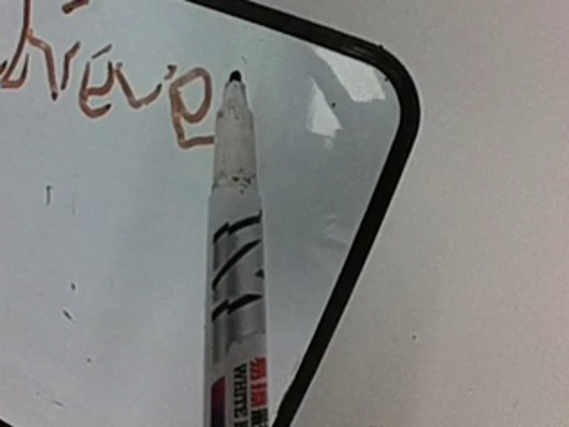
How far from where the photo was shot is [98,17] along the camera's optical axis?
185 mm

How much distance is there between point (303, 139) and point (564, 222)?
0.831 ft

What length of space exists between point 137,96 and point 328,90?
61 mm

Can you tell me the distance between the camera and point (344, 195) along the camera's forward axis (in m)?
0.187

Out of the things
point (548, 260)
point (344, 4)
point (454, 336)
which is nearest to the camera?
point (454, 336)

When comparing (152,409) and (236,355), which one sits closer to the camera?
(236,355)

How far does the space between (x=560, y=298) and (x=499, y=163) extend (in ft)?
0.315

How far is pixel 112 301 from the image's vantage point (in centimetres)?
22.0

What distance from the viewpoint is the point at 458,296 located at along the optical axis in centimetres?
33.9

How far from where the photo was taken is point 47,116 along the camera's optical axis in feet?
0.662

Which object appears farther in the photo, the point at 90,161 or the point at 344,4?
the point at 344,4

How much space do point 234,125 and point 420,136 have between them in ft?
0.925

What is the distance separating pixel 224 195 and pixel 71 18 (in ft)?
0.364

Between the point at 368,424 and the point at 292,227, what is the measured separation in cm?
15.3

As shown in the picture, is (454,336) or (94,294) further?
(454,336)

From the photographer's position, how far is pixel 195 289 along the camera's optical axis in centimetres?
21.0

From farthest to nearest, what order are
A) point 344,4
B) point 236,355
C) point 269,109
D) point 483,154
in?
point 344,4
point 483,154
point 269,109
point 236,355

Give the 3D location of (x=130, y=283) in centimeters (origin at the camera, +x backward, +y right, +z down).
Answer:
(-21.5, -5.4, 2.5)

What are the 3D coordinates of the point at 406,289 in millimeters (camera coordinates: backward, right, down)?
(-338, 67, 42)

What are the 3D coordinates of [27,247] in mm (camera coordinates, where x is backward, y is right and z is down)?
(-222, -97, 14)

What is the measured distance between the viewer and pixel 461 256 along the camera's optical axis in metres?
0.350

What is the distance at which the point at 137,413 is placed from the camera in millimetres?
235

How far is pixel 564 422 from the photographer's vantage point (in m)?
0.307
